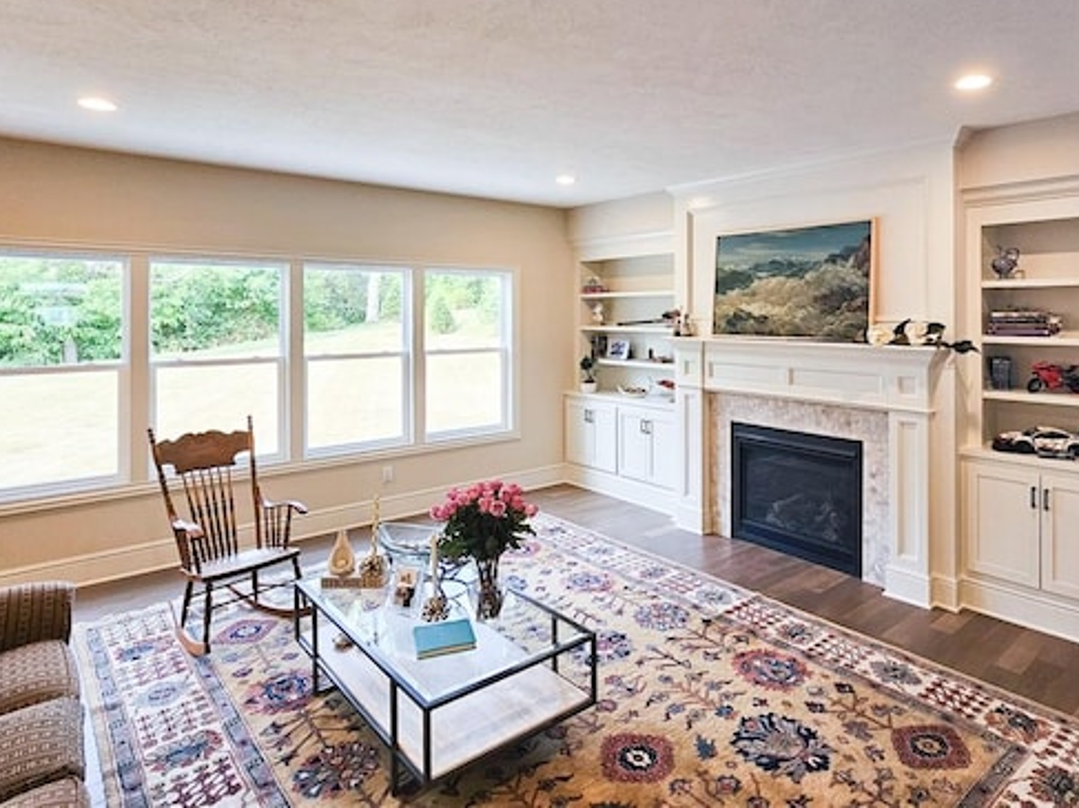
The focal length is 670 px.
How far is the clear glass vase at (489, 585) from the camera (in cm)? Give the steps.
Edge pixels: (488, 558), (490, 619)
Physical size ≈ 24.5 cm
Size in pixels = √((490 − 488)² + (619 − 558)²) = 61 px
Distance = focal length × physical size ÷ size in pixels = 670 × 24.5 ÷ 61 = 269.1 cm
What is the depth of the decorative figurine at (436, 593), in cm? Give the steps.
Edge pixels: (440, 536), (430, 622)
Physical size ≈ 34.9 cm
Size in pixels = √((440 − 430)² + (622 − 536)²) = 87 px
Distance = focal length × physical size ÷ size in pixels = 670 × 34.9 ÷ 87 = 268.8 cm
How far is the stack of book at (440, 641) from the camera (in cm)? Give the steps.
Edge pixels: (413, 642), (475, 633)
Physical size ≈ 23.1 cm
Size in pixels = √((475 − 413)² + (642 − 633)²) = 63 px
Distance = focal length × physical size ÷ size in pixels = 670 × 23.1 ÷ 63 = 245.7 cm
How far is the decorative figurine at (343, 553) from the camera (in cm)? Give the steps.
Edge pixels: (345, 529), (339, 577)
Physical size ≈ 21.2 cm
Size in pixels = √((345 − 339)² + (577 − 529)²) = 48 px
Distance = focal length × physical size ÷ size in pixels = 670 × 21.2 ÷ 48 = 295.9 cm
